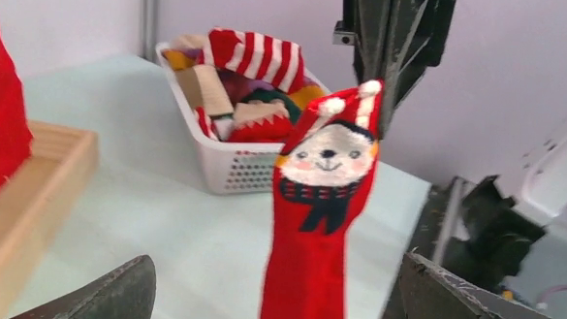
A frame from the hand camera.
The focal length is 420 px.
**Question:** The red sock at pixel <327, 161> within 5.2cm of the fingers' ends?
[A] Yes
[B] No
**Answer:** B

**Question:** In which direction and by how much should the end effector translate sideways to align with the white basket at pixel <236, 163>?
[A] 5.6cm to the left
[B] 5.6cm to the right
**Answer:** A

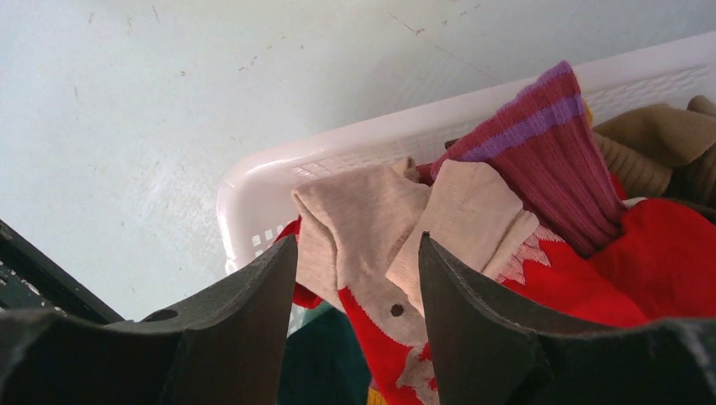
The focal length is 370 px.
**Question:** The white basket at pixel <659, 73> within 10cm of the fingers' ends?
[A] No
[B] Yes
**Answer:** A

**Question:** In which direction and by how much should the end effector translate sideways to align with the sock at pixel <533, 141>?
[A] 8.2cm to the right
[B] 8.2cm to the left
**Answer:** A

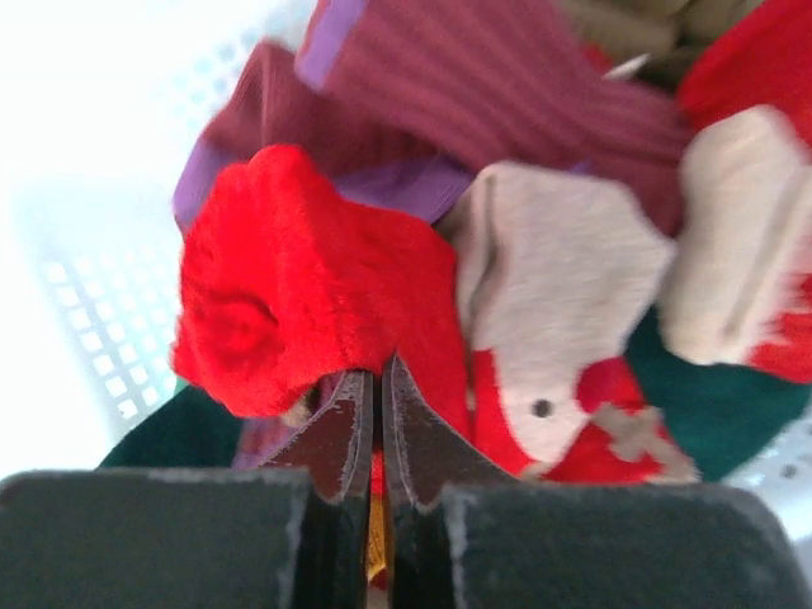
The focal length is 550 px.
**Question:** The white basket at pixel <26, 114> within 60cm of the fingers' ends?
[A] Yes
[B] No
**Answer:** A

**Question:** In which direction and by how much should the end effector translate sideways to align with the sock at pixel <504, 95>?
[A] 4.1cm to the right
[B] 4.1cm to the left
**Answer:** A

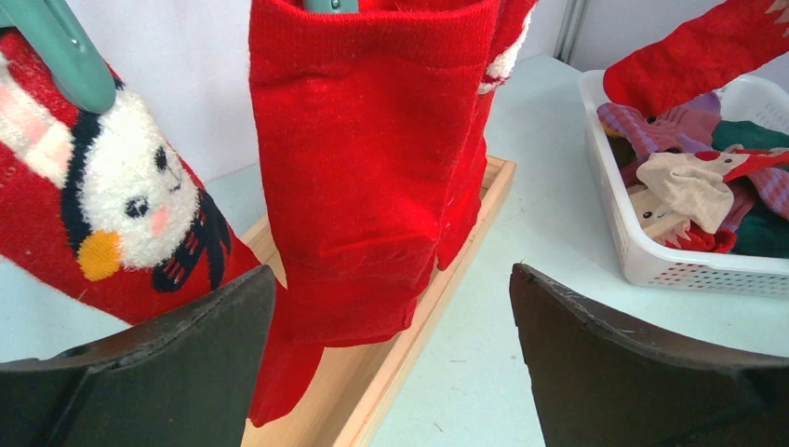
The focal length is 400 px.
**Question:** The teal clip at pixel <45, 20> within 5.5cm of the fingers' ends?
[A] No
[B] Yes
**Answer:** A

